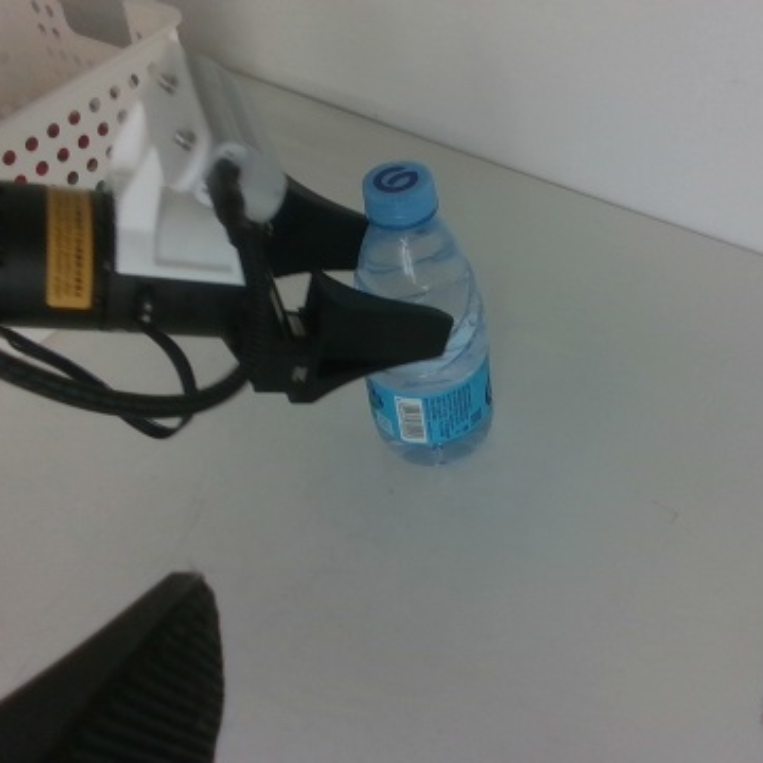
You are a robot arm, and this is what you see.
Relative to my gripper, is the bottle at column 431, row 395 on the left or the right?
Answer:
Left.
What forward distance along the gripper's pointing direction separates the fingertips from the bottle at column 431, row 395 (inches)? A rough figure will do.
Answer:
13 in.
